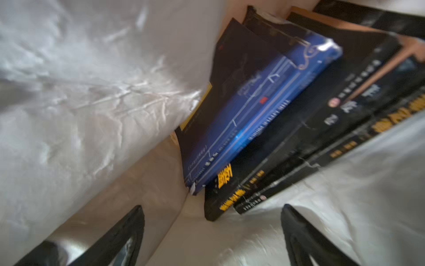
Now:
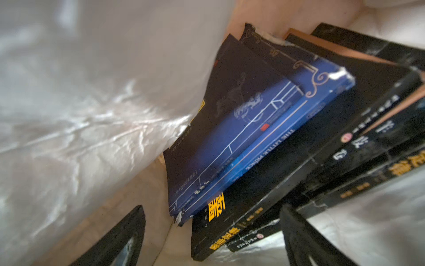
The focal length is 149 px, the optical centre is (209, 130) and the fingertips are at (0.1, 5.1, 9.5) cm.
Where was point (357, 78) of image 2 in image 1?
[345, 48]
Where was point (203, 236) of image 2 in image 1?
[214, 199]
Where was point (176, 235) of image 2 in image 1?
[191, 202]
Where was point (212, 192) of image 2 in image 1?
[220, 163]
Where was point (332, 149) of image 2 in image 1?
[322, 114]
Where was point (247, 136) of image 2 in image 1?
[248, 110]
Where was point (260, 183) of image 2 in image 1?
[261, 150]
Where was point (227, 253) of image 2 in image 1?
[236, 215]
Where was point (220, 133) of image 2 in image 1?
[225, 110]
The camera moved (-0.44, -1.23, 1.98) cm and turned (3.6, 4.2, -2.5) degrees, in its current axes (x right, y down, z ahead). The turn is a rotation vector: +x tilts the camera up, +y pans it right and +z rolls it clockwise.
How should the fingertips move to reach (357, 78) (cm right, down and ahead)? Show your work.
Same point in image 1: (345, 48)
Lens distortion: small
Without the rotation = (345, 48) rotated by (-3.6, -4.2, 2.5) degrees = (326, 69)
Disparity in x = 326 − 357 = -31 px
Pixels from centre = 326 − 209 = 117 px
Depth = (focal length × move right − pixels from centre × move ahead) ÷ disparity = (149 × (-0.44) − 117 × 1.98) ÷ (-31) = (-65.56 − 231.66) ÷ (-31) = -297.22 ÷ (-31) = 9.6 cm
Right of the camera ≈ 9.6 cm
Down from the camera ≈ -3.1 cm
From the fingertips = (right, down, depth) − fingertips = (9.6, -3.1, 9.6) − (0.1, 5.1, 9.5) = (9.5, -8.2, 0.1) cm
Between the fingers? no
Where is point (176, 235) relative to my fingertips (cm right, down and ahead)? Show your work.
Same point in image 1: (191, 202)
Lens distortion: small
Without the rotation = (191, 202) rotated by (-3.6, -4.2, 2.5) degrees = (176, 214)
Disparity in y = 214 − 235 = -21 px
Pixels from centre = 214 − 130 = 84 px
Depth = (focal length × move down − pixels from centre × move ahead) ÷ disparity = (149 × (-1.23) − 84 × 1.98) ÷ (-21) = (-183.27 − 166.32) ÷ (-21) = -349.59 ÷ (-21) = 16.6 cm
Right of the camera ≈ -3.7 cm
Down from the camera ≈ 10.9 cm
From the fingertips = (right, down, depth) − fingertips = (-3.7, 10.9, 16.6) − (0.1, 5.1, 9.5) = (-3.8, 5.8, 7.1) cm
Between the fingers? no
